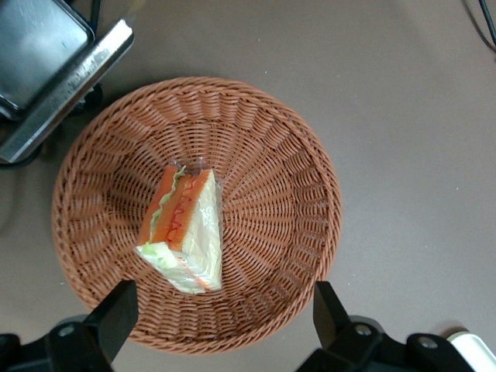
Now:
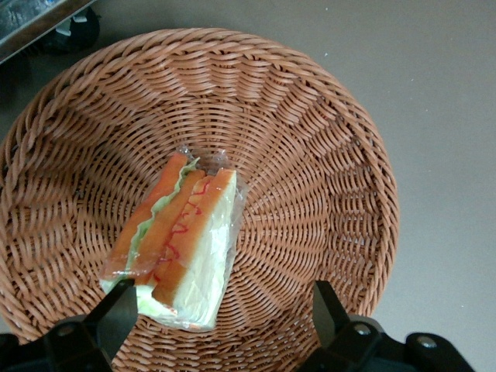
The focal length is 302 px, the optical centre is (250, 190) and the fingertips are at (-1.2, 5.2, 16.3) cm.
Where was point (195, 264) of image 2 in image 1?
[191, 228]
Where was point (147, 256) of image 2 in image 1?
[161, 229]
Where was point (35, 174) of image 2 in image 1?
[79, 197]
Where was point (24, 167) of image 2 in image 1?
[72, 193]
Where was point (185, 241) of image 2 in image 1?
[183, 217]
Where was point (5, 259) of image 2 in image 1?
[70, 255]
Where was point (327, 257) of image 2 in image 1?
[298, 223]
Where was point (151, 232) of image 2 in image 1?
[161, 216]
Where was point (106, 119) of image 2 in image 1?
[117, 152]
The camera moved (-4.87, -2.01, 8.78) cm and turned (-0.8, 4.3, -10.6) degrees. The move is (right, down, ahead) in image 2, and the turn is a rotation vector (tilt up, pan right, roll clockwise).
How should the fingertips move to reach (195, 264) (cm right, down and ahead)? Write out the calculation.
Same point in image 1: (191, 228)
Lens distortion: small
Corrected for the turn = (191, 228) rotated by (0.8, -4.3, 10.6) degrees = (162, 211)
Disparity in y = 211 - 264 = -53 px
Pixels from centre = 211 - 190 = 21 px
Depth = (focal length · move down - pixels from centre · move ahead) / disparity = (302 · (-2.01) - 21 · 8.78) / (-53) = (-607.02 - 184.38) / (-53) = -791.4 / (-53) = 14.9 cm
Right of the camera = (x - centre x) · depth / focal length = (195 - 250) · 14.9 / 302 = -2.7 cm
Down from the camera = (y - centre y) · depth / focal length = (264 - 190) · 14.9 / 302 = 3.7 cm
From the fingertips = (right, down, depth) - fingertips = (-2.7, 3.7, 14.9) - (-1.2, 5.2, 16.3) = (-1.5, -1.5, -1.4) cm
Between the fingers? no
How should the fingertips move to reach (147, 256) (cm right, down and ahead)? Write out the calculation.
Same point in image 1: (161, 229)
Lens distortion: small
Corrected for the turn = (161, 229) rotated by (0.8, -4.3, 10.6) degrees = (131, 206)
Disparity in y = 206 - 256 = -50 px
Pixels from centre = 206 - 190 = 16 px
Depth = (focal length · move down - pixels from centre · move ahead) / disparity = (302 · (-2.01) - 16 · 8.78) / (-50) = (-607.02 - 140.48) / (-50) = -747.5 / (-50) = 14.9 cm
Right of the camera = (x - centre x) · depth / focal length = (147 - 250) · 14.9 / 302 = -5.1 cm
Down from the camera = (y - centre y) · depth / focal length = (256 - 190) · 14.9 / 302 = 3.3 cm
From the fingertips = (right, down, depth) - fingertips = (-5.1, 3.3, 14.9) - (-1.2, 5.2, 16.3) = (-3.9, -1.9, -1.4) cm
Between the fingers? no
